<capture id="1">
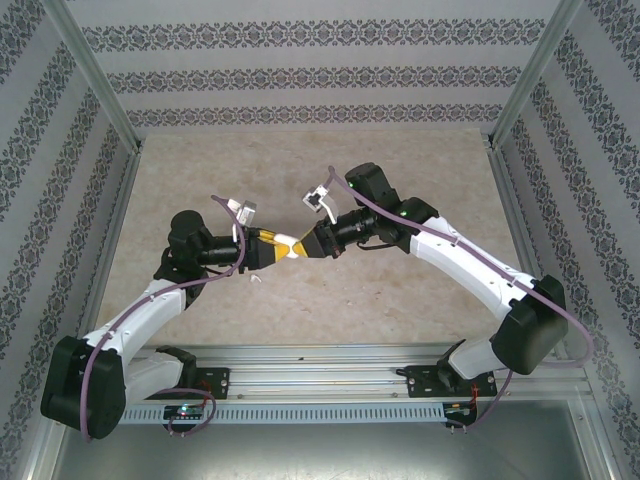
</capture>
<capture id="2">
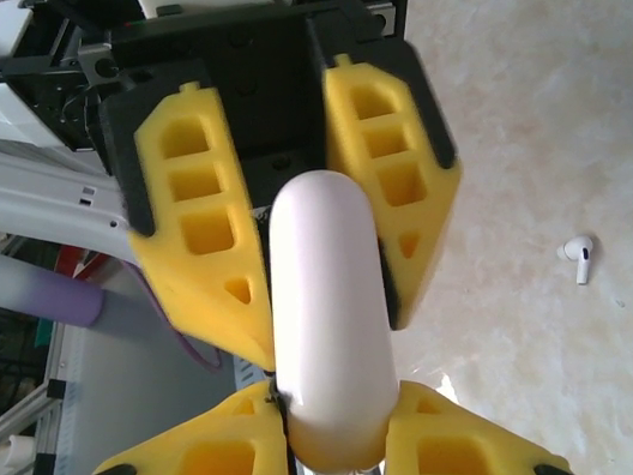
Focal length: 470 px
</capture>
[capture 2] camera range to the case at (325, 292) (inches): 3.2
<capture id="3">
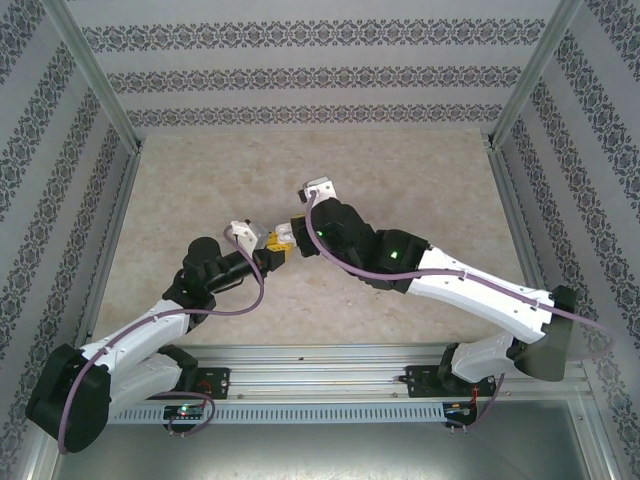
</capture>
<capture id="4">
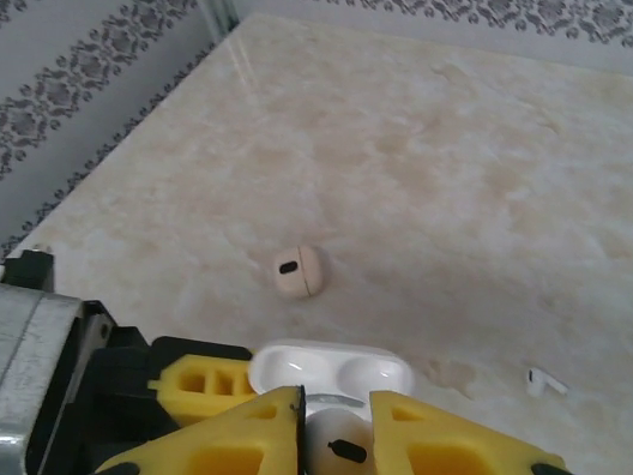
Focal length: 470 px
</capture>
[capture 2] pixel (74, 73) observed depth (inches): 8.3
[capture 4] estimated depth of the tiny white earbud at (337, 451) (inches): 2.9
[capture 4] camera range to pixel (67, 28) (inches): 24.1
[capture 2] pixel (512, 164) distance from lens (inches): 15.0
